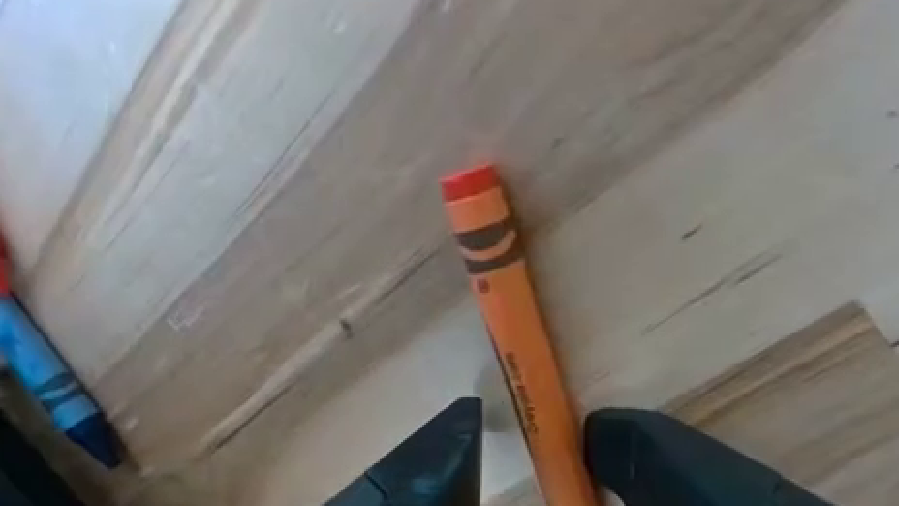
How far do the fingertips need to slide left or right to match up with the orange crayon at x=485, y=221?
Answer: left 1.3cm
gripper has to go left to reach the blue crayon at x=31, y=357?
a: No
b: Yes
Answer: b
I need the approach-axis distance from the fingertips to the blue crayon at x=31, y=357.
a: 1.2cm
b: 2.4cm
Answer: b
